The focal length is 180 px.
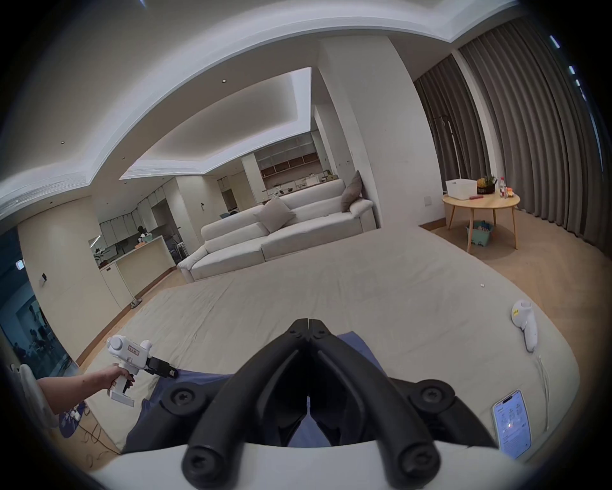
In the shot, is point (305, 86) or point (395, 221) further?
point (305, 86)

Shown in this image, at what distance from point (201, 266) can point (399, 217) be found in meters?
2.44

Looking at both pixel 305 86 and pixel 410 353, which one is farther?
pixel 305 86

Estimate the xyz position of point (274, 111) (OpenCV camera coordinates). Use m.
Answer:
(-0.686, -2.989, 3.316)

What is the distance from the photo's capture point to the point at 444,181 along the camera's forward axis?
275.5cm

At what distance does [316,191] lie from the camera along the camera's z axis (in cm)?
240.4

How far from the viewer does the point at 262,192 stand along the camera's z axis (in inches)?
219.55

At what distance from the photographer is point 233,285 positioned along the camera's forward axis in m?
0.91

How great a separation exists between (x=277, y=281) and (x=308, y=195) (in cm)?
183.2

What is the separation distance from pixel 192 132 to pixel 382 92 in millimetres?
3394

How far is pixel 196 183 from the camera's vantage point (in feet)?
16.52

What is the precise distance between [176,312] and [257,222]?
1.85m

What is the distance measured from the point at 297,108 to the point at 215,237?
344.9 centimetres

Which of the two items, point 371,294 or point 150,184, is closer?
point 371,294

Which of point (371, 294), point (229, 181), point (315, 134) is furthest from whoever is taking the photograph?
point (229, 181)

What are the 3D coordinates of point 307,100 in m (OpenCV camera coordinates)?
(0.043, -2.859, 2.837)

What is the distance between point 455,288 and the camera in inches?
15.21

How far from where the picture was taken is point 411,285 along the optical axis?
48.3cm

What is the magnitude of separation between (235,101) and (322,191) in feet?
7.31

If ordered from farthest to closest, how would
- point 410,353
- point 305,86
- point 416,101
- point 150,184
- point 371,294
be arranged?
point 150,184 → point 305,86 → point 416,101 → point 371,294 → point 410,353

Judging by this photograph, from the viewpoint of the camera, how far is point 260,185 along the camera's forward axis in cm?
549.5

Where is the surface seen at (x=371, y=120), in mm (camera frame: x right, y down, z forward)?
(613, -1165, 1366)

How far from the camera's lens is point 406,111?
1294 millimetres
